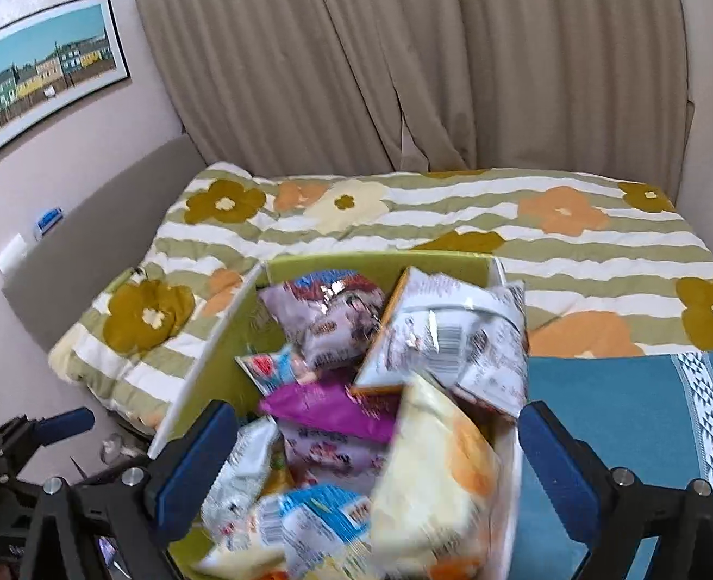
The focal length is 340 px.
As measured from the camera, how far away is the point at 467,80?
0.97 meters

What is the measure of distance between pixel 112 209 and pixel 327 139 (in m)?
0.92

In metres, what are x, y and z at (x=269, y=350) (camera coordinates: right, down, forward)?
(-0.097, 0.066, 0.357)

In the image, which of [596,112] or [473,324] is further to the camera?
[596,112]

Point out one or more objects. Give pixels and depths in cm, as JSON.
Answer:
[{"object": "yellow cake packet", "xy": [437, 488], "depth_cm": 13.4}]

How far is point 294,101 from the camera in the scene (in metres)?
1.22

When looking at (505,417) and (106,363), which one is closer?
(505,417)

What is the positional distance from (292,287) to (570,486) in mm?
247

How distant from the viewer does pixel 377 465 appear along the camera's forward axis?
0.679 feet

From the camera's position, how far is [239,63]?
1099 mm

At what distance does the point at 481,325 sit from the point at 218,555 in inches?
8.50

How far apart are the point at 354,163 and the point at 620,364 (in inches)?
51.46

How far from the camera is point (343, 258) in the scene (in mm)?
340

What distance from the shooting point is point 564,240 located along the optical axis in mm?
743

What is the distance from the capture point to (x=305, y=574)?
0.13 meters

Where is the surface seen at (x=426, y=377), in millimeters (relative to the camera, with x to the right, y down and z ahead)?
(40, 50, 183)

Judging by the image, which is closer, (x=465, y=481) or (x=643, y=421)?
(x=465, y=481)

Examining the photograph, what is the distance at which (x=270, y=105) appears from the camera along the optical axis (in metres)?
1.24
